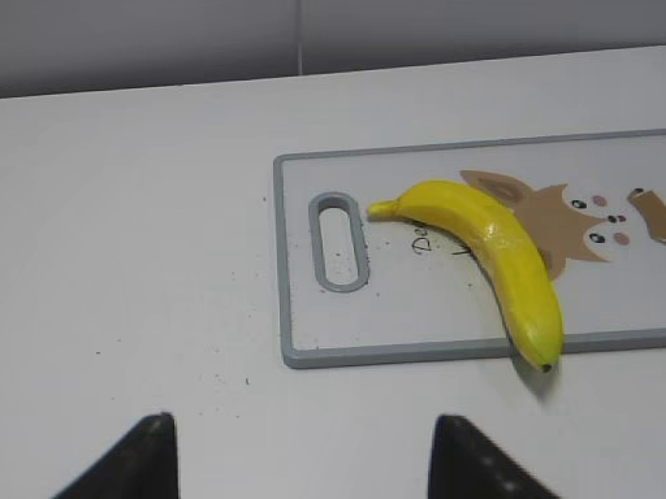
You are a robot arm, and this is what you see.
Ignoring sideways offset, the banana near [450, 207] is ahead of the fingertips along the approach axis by 37 centimetres.
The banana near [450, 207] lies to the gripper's right.
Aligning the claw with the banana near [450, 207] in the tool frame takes 12 centimetres to the right and 4 centimetres down.
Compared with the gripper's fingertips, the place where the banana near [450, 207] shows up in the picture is higher.
